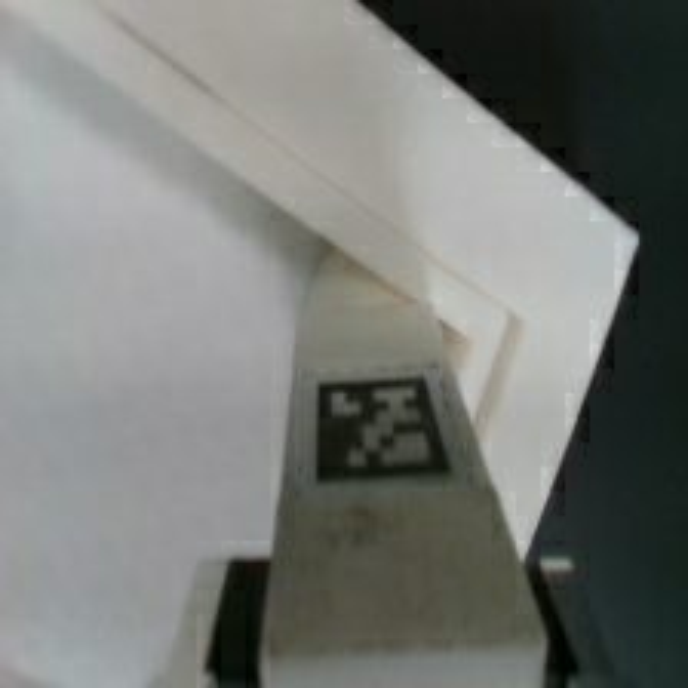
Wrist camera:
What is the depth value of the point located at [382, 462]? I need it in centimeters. The point located at [382, 462] sits 7.6 cm from the camera.
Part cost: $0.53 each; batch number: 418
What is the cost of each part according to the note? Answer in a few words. $0.53 each
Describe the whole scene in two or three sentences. A pale gripper finger bearing a black-and-white square marker reaches up from the bottom of the view. Its tip is against the raised edge of a white, angular object with a flat, light surface on the left. The background on the right is dark, and the image is rather blurry.
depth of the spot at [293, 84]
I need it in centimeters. The camera's distance to the spot at [293, 84] comes out to 9.8 cm.
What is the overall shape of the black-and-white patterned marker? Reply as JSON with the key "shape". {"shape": "square"}
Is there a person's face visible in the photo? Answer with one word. No
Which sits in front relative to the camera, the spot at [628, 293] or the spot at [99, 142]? Looking at the spot at [628, 293] and the spot at [99, 142], what sits nearer the lens is the spot at [99, 142].
